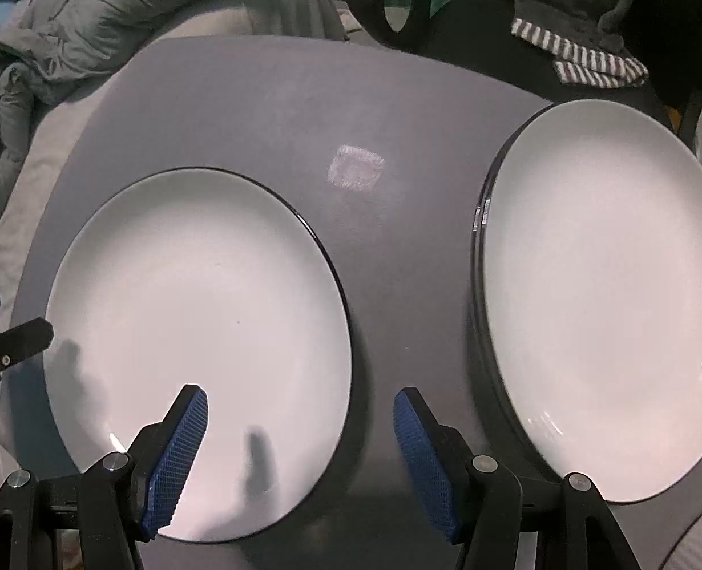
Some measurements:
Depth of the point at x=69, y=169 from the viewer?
Its depth is about 17.3 centimeters.

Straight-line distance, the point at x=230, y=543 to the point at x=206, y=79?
Close to 24.9 centimeters.

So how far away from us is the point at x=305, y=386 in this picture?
Maybe 13.5 centimeters.

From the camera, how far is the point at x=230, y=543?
The camera is 12.1 centimeters from the point at x=230, y=543.

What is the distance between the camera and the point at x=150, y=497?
About 5.8 centimeters from the camera.

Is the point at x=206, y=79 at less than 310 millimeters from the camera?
Yes

